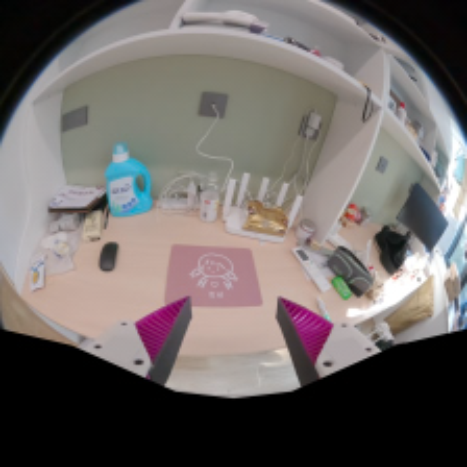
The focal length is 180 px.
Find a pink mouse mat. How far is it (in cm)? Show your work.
Location: (213, 274)
Edges: (168, 273), (258, 278)
Apparent size = sqrt((258 - 168)**2 + (278 - 273)**2) = 90 px
Physical size ~ 26.1 cm
Depth = focal length * physical size / apparent size = 180 * 26.1 / 90 = 52.2 cm
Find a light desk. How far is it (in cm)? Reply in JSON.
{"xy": [126, 303], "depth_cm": 38.3}
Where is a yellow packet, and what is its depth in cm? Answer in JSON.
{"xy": [267, 215], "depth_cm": 62.2}
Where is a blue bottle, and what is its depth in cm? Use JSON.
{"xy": [130, 184], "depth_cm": 54.2}
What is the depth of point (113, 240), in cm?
51.9
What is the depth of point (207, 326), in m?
0.396
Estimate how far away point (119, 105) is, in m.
0.426
